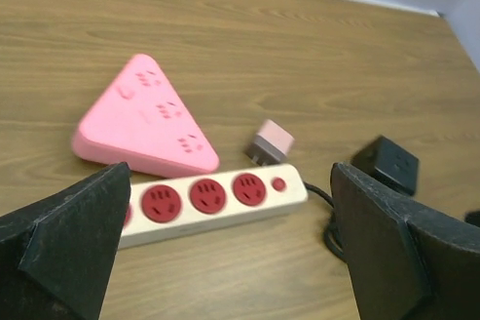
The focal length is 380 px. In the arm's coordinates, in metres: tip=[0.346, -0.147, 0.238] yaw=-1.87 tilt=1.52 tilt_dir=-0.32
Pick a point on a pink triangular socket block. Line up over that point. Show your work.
Pink triangular socket block: pixel (139, 125)
Going straight down, the gripper lands at: (132, 293)
Offset right in the picture ≈ -0.023 m
Offset up in the picture ≈ 0.137 m
Picture right, in the arm's axes = (cos(yaw), sin(yaw)) = (cos(-1.87), sin(-1.87)) = (-0.295, -0.956)
Picture up, in the arm's axes = (-sin(yaw), cos(yaw)) = (0.956, -0.295)
Move = offset right * picture right + offset up * picture up = -0.023 * (-0.295, -0.956) + 0.137 * (0.956, -0.295) = (0.138, -0.018) m
Target = tip + move = (0.346, -0.147) + (0.138, -0.018) = (0.484, -0.165) m
Length of the move = sqrt(0.138^2 + (-0.018)^2) = 0.139 m
Lined up to begin with (within 0.02 m)? 0.139 >= 0.02, so no
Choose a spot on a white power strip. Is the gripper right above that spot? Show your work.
White power strip: pixel (189, 205)
Going straight down, the gripper lands at: (132, 293)
Offset right in the picture ≈ 0.033 m
Offset up in the picture ≈ 0.072 m
Picture right, in the arm's axes = (cos(yaw), sin(yaw)) = (cos(-1.87), sin(-1.87)) = (-0.295, -0.956)
Picture up, in the arm's axes = (-sin(yaw), cos(yaw)) = (0.956, -0.295)
Move = offset right * picture right + offset up * picture up = 0.033 * (-0.295, -0.956) + 0.072 * (0.956, -0.295) = (0.059, -0.053) m
Target = tip + move = (0.346, -0.147) + (0.059, -0.053) = (0.405, -0.200) m
Length of the move = sqrt(0.059^2 + (-0.053)^2) = 0.079 m
Lined up (within 0.02 m)? 0.079 >= 0.02, so no
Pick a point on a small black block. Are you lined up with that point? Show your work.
Small black block: pixel (390, 164)
Going straight down, the gripper lands at: (132, 293)
Offset right in the picture ≈ 0.258 m
Offset up in the picture ≈ 0.148 m
Picture right, in the arm's axes = (cos(yaw), sin(yaw)) = (cos(-1.87), sin(-1.87)) = (-0.295, -0.956)
Picture up, in the arm's axes = (-sin(yaw), cos(yaw)) = (0.956, -0.295)
Move = offset right * picture right + offset up * picture up = 0.258 * (-0.295, -0.956) + 0.148 * (0.956, -0.295) = (0.065, -0.290) m
Target = tip + move = (0.346, -0.147) + (0.065, -0.290) = (0.411, -0.437) m
Length of the move = sqrt(0.065^2 + (-0.290)^2) = 0.297 m
Lined up (within 0.02 m)? 0.297 >= 0.02, so no
